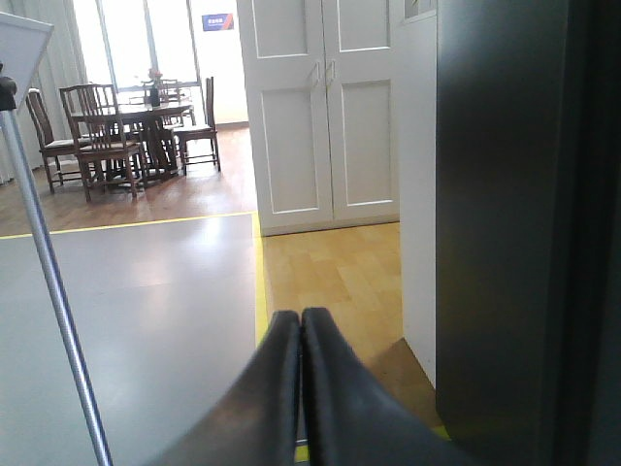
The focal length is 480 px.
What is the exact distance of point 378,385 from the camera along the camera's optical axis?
81mm

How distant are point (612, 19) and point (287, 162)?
9.436 feet

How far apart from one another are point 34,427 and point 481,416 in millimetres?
1398

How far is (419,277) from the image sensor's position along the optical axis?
5.204 feet

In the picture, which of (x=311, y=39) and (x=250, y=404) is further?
(x=311, y=39)

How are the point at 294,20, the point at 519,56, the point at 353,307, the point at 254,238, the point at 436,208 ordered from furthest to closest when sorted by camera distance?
1. the point at 254,238
2. the point at 294,20
3. the point at 353,307
4. the point at 436,208
5. the point at 519,56

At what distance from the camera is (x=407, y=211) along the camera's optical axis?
1660 millimetres

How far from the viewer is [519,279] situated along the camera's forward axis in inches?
31.66

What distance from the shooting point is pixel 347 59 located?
2922 millimetres

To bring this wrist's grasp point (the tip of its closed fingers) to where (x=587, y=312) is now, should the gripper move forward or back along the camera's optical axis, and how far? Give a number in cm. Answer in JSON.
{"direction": "forward", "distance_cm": 18.2}

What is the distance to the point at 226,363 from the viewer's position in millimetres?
1828

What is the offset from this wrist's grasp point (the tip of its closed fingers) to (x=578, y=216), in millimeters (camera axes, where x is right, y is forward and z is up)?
(172, 178, 27)

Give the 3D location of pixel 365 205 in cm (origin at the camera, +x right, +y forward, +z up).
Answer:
(44.0, 320.2, 3.7)

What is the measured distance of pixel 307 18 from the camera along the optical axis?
2.857 meters

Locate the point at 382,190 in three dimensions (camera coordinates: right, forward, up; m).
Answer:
(0.554, 3.189, 0.134)

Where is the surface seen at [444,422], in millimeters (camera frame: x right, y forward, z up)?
(420, 1396, -612)

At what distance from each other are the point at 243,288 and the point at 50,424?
1.048m

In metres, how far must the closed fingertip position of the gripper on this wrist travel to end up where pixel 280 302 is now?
2.187

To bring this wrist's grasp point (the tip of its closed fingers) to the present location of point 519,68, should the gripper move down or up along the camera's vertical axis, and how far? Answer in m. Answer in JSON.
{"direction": "up", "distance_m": 0.253}

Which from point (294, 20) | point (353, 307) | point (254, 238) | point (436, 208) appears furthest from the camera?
point (254, 238)

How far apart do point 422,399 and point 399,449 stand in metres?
1.626

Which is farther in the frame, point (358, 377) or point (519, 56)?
point (519, 56)

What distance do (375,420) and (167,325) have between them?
2.225 m

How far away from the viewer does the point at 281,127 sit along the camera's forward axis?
3.047 meters

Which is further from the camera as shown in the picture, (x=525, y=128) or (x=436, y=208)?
(x=436, y=208)

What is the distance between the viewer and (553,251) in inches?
12.58

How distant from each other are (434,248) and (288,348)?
1.384m
